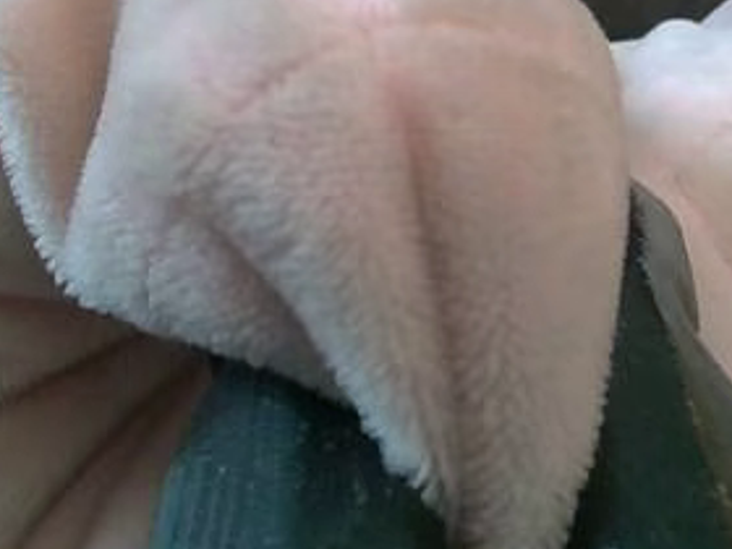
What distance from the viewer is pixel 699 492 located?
0.191ft

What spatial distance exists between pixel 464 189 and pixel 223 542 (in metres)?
0.023

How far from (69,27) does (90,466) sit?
0.052 m

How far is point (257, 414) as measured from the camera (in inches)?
2.54

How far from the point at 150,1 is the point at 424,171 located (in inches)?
0.91

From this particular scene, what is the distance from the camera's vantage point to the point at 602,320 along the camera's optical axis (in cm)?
6.2

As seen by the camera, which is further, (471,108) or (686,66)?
(686,66)

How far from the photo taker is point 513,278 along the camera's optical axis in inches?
2.31

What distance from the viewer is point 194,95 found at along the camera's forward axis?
6.0 cm

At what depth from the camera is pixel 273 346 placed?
6.3 cm

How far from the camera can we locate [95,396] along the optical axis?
0.342 ft

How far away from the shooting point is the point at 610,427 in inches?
2.43

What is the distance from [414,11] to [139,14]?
0.019 meters

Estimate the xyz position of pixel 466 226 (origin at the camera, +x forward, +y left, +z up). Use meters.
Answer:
(0.059, -0.006, 0.003)

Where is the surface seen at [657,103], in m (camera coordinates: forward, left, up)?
(0.113, -0.032, 0.019)

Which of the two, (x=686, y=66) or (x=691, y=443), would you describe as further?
(x=686, y=66)

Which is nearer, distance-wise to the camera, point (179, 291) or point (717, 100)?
point (179, 291)

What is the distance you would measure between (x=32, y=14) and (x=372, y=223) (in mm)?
30

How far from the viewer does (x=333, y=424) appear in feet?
0.203

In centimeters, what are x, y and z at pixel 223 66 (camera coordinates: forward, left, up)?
(6.0, 0.8, 1.2)

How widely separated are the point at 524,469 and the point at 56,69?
0.040 meters
